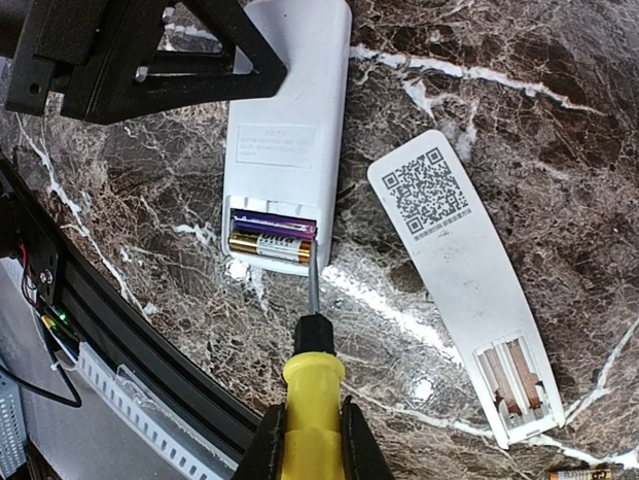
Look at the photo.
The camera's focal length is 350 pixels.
How far back from the lens is point x=444, y=390? -> It's roughly 16.1 cm from the lens.
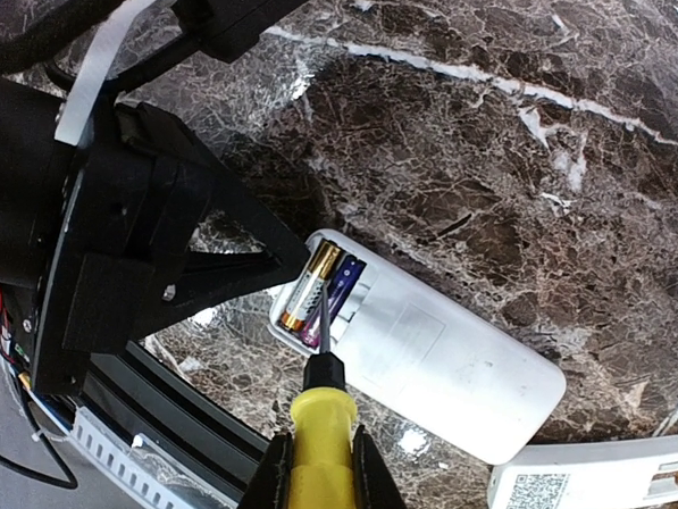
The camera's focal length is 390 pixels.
How far back from the lens is point x=571, y=352? -> It's roughly 15.7 cm from the lens.
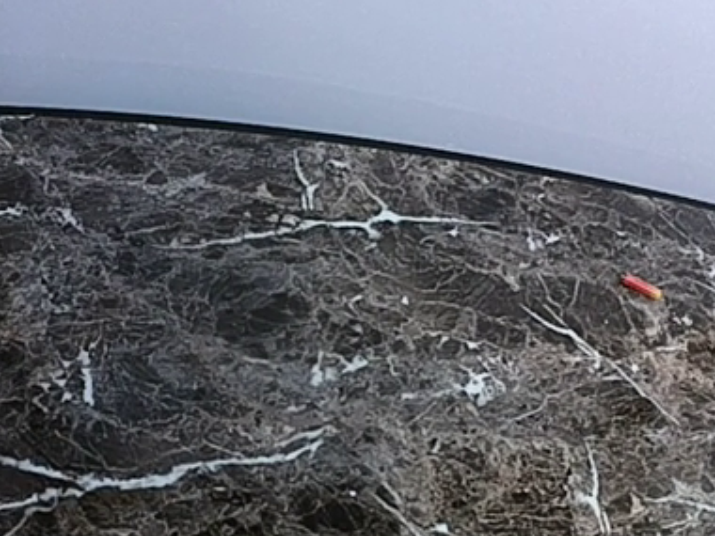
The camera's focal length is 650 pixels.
How far back from the lens is point x=192, y=442? -> It's roughly 36.5 cm from the lens.
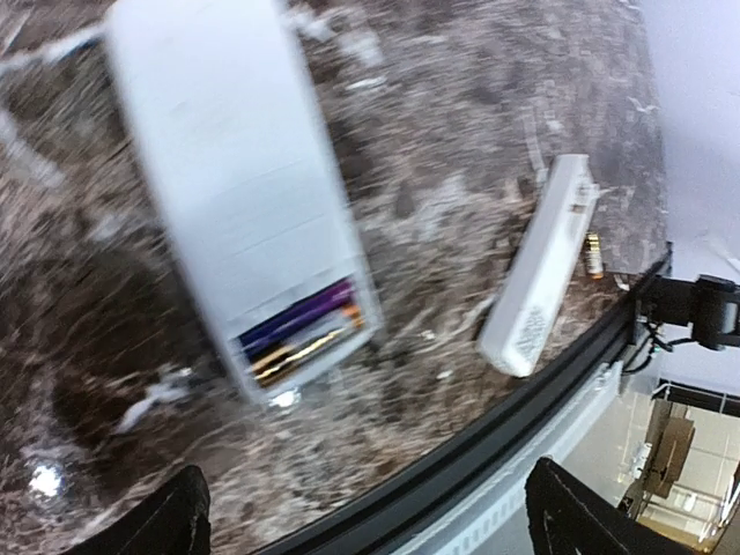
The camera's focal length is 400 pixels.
How far back from the lens is point x=338, y=216? -> It's roughly 12.3 cm from the lens.
